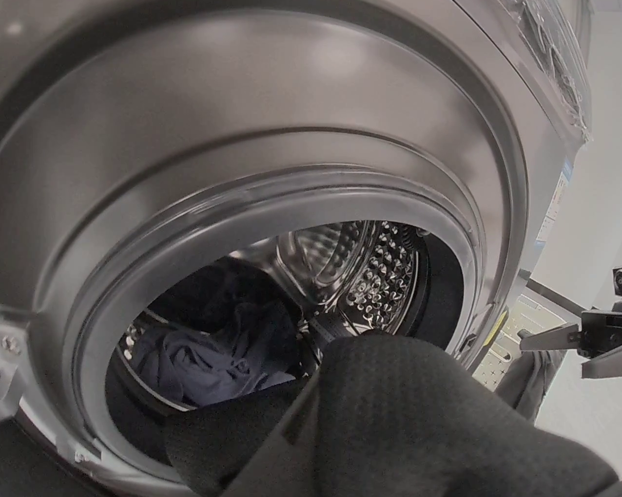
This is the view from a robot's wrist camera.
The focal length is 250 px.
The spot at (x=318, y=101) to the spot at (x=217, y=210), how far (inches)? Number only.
2.2

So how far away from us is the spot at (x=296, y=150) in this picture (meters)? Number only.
0.095

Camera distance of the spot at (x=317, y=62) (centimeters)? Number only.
7.9

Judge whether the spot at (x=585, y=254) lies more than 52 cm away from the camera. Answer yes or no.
yes

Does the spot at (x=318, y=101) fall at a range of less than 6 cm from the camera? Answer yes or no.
no

